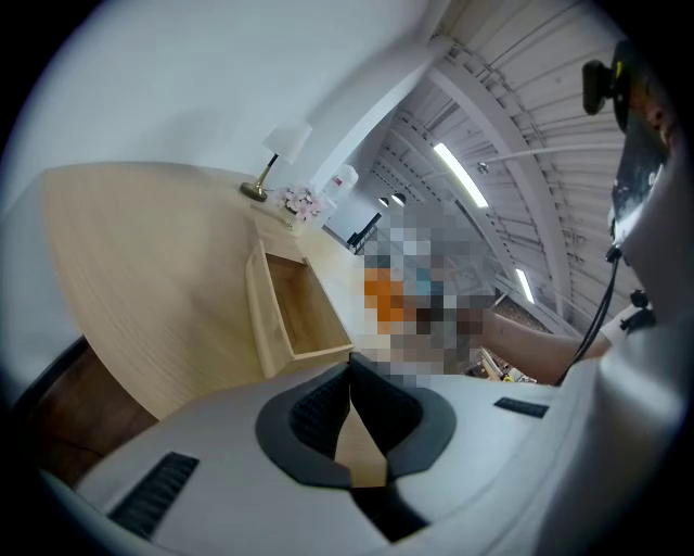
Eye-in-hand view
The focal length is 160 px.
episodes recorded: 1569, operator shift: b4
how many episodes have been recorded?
1569 episodes

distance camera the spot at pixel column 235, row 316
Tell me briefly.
Close to 22.0 centimetres.

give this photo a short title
open drawer at a wooden desk

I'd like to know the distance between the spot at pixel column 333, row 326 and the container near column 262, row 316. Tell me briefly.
11.3 centimetres

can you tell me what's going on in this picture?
a fisheye view from a gripper shows a light wood surface with an open drawer, a small lamp and pink flowers, with someone's arm and a blurred-out area to the right.

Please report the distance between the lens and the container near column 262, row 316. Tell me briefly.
About 20.7 centimetres.

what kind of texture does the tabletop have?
it has a light wood grain running across it.

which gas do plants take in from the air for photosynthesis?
carbon dioxide

